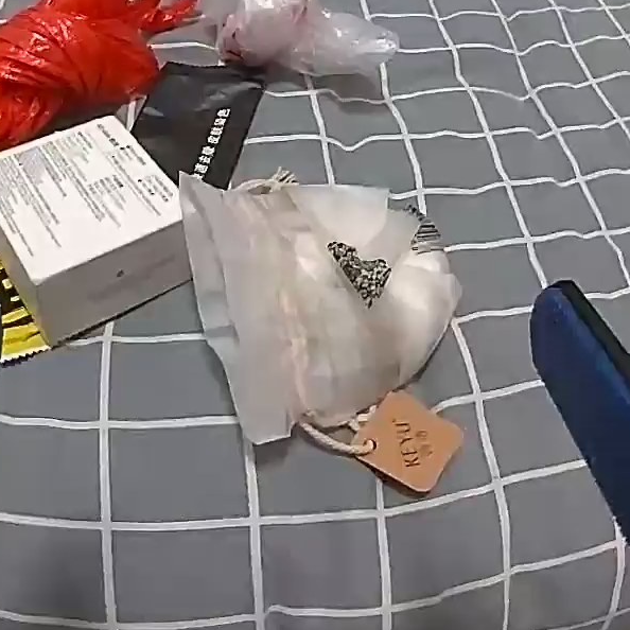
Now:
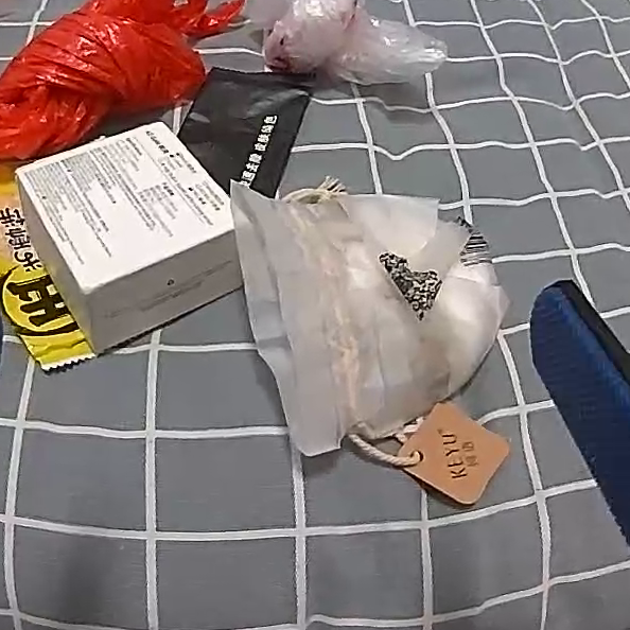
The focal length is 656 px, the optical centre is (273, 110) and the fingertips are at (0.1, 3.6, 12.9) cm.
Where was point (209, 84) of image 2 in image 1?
[163, 78]
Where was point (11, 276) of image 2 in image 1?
out of view
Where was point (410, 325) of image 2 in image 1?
[359, 313]
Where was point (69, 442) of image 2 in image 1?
[24, 434]
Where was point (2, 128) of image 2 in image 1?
out of view
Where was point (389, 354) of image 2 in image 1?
[338, 343]
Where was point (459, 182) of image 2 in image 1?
[413, 172]
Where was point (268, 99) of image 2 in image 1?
[222, 92]
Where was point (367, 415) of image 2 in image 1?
[317, 403]
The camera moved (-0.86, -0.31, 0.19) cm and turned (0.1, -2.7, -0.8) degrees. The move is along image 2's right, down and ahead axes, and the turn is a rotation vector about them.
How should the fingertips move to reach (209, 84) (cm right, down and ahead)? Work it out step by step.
In image 1: (163, 78)
Lens distortion: too large to triangulate
Depth by eye ~ 35.2 cm
Right of the camera = (x - centre x) * depth / focal length = (209 - 273) * 35.2 / 656 = -3.4 cm
Down from the camera = (y - centre y) * depth / focal length = (84 - 110) * 35.2 / 656 = -1.4 cm
Offset = (right, down, depth) - fingertips = (-3.4, -1.4, 35.2) - (0.1, 3.6, 12.9) = (-3.5, -5.0, 22.3) cm
Between the fingers? no
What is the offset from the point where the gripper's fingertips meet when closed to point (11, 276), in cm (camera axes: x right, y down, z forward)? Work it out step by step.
In image 1: out of view, so can't triangulate
Depth by eye ~ 24.9 cm
Right of the camera ~ -10.8 cm
Down from the camera ~ 6.8 cm
Offset = (right, down, depth) - fingertips = (-10.8, 6.8, 24.9) - (0.1, 3.6, 12.9) = (-10.9, 3.2, 12.0) cm
Between the fingers? no
